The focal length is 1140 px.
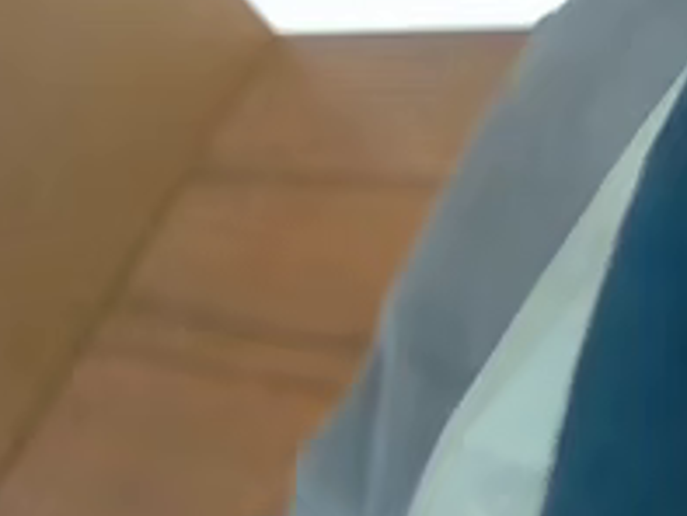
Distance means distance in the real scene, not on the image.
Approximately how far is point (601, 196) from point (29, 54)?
22.9cm

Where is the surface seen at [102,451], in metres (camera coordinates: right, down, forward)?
(-0.077, 0.065, 0.422)

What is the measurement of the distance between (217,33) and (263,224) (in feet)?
0.28

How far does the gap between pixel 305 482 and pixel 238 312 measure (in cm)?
9.8

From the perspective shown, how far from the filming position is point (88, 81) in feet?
1.45

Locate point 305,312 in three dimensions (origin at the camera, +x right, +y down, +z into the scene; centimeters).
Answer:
(-1.1, 1.8, 40.3)

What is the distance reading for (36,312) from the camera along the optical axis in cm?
44.6

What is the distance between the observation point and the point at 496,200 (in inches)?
13.09

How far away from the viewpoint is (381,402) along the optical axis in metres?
0.33

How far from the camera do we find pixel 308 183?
1.445ft

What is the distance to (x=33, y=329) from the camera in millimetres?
447

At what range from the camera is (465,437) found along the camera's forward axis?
0.26 meters

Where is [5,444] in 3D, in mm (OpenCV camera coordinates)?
(-114, 64, 446)

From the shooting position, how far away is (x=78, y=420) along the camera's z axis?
0.44m

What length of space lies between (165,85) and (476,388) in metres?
0.24

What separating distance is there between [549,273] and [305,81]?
0.752 feet

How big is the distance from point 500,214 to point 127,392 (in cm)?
17.0

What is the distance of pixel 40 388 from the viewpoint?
452 millimetres
